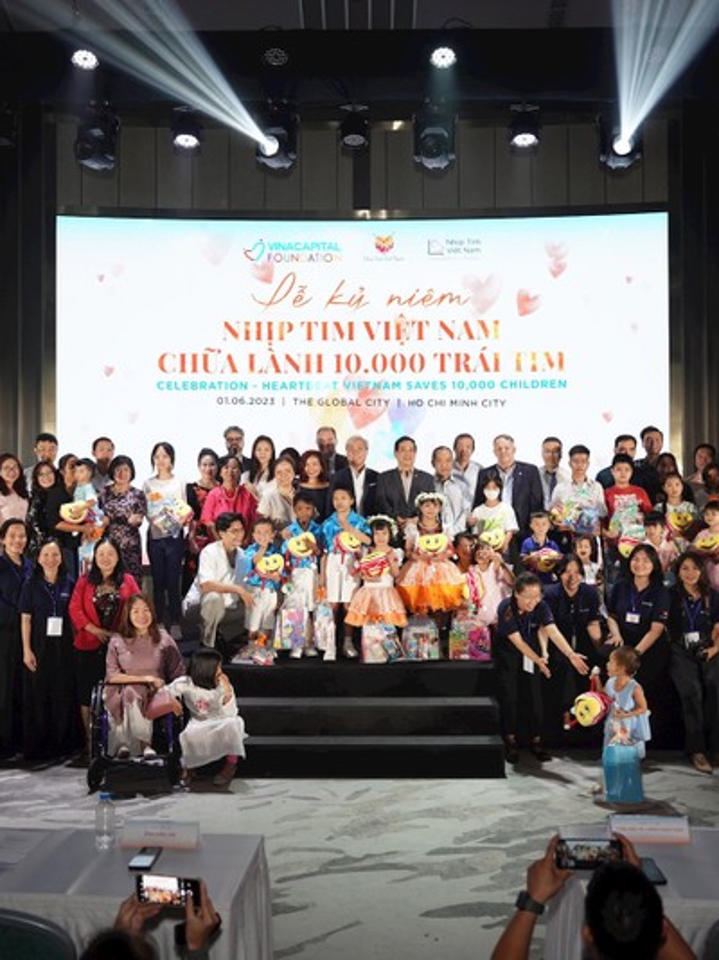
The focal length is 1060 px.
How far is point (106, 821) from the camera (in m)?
2.727
